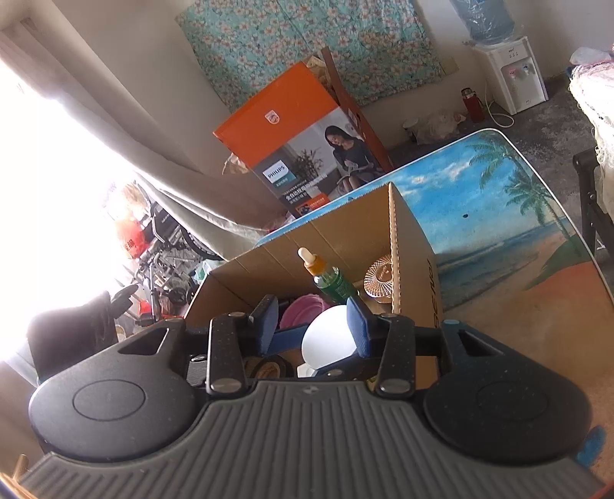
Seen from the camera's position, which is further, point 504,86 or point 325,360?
point 504,86

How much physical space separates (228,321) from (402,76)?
1644mm

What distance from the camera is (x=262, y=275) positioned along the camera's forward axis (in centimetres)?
41.2

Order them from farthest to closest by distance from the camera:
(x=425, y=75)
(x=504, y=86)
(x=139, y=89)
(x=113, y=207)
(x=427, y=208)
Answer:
(x=113, y=207) → (x=425, y=75) → (x=139, y=89) → (x=504, y=86) → (x=427, y=208)

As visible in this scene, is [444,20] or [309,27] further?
[309,27]

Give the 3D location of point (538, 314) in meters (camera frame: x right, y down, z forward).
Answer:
(0.204, 0.071, 0.190)

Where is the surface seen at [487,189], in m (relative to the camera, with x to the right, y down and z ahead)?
(0.240, -0.061, 0.334)

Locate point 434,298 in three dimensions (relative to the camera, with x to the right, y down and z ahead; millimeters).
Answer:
(117, 60, 251)

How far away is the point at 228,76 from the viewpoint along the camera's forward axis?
61.80 inches

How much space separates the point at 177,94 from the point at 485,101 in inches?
67.65

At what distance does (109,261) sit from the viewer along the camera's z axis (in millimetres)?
2058

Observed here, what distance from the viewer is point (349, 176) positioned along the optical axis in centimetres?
112.2

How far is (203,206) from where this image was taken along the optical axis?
1375 mm

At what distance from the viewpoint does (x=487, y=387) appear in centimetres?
4.9

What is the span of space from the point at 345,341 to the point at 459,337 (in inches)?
4.48

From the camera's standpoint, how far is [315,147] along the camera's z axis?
1.059 m

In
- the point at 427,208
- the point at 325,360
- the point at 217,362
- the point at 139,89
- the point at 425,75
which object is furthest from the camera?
the point at 425,75

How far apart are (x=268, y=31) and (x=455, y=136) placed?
3.916 feet

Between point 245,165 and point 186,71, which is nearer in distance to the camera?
point 245,165

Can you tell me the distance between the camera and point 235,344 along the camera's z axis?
7.8cm

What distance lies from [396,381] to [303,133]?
1046 millimetres

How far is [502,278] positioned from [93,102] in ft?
5.783

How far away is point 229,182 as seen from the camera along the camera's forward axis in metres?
1.492
